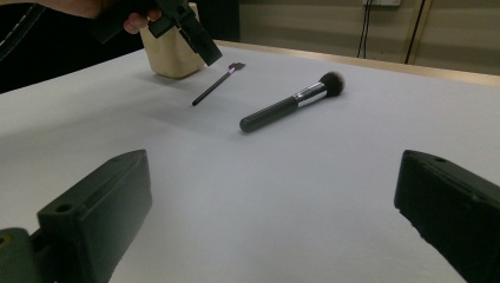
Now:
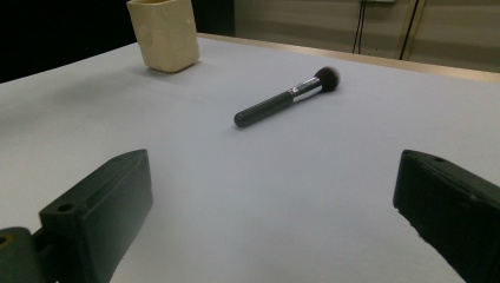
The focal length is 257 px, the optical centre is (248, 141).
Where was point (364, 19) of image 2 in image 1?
[369, 23]
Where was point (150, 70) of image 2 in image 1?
[157, 76]
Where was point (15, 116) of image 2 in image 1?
[27, 122]
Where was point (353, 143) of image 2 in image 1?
[358, 147]
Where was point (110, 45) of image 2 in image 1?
[117, 51]
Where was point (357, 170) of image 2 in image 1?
[363, 175]
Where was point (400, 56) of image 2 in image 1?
[405, 59]
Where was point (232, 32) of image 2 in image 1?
[238, 37]
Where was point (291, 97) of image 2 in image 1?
[296, 102]
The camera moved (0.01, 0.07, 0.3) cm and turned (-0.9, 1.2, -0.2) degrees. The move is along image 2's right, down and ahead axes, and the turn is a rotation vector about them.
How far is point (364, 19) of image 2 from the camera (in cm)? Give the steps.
In image 1: (369, 23)
Lens distortion: small
Without the rotation = (369, 23) rotated by (0.9, -1.2, 0.2) degrees = (364, 20)
Disparity in y = 20 - 19 = 1 px, too small to triangulate
Depth ~ 131.6 cm
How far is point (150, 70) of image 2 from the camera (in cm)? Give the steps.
In image 1: (157, 76)
Lens distortion: small
Without the rotation = (157, 76) rotated by (0.9, -1.2, 0.2) degrees = (151, 71)
Disparity in x = 151 - 150 = 1 px, too small to triangulate
Depth ~ 45.7 cm
